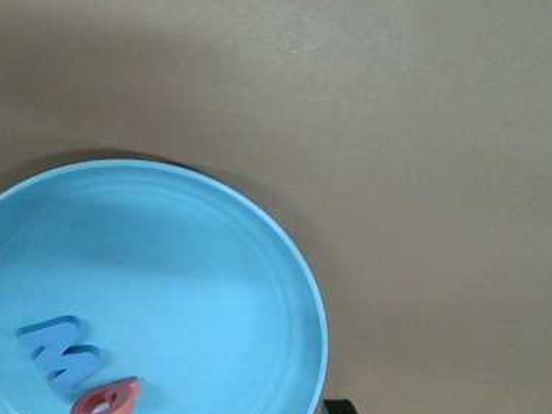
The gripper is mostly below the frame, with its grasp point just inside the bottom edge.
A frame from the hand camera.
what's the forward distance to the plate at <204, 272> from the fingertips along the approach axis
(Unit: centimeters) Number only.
12.6
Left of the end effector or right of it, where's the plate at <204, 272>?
right
